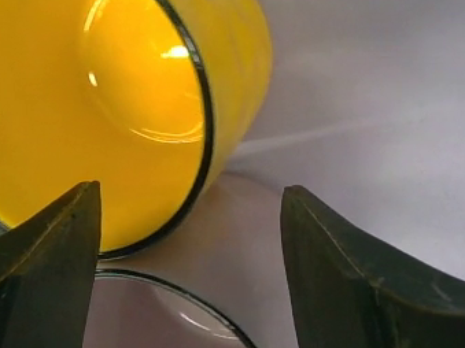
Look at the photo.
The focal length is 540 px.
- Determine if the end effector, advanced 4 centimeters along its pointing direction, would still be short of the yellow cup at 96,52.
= Yep.
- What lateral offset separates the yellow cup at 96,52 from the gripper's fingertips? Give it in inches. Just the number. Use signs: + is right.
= -1.5
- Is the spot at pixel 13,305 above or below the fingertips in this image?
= Below.
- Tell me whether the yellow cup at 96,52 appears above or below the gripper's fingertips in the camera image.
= Above.
